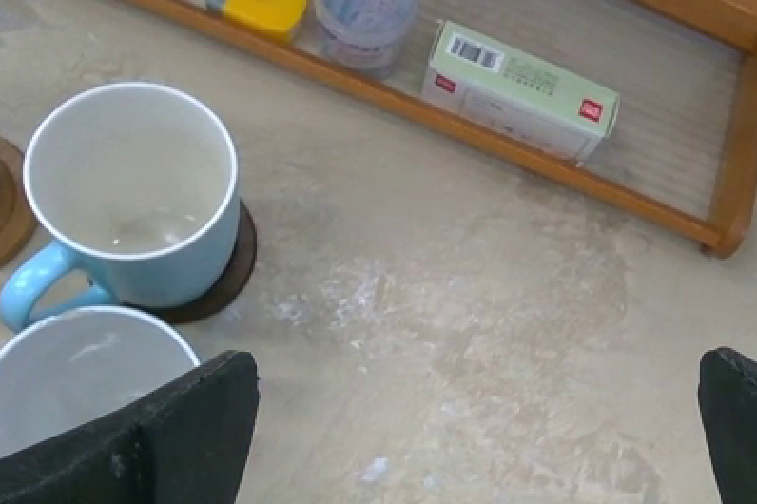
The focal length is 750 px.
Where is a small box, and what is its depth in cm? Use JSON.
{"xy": [489, 82], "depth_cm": 43.0}
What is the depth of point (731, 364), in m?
0.13
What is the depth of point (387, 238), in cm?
44.5
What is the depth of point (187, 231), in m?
0.41
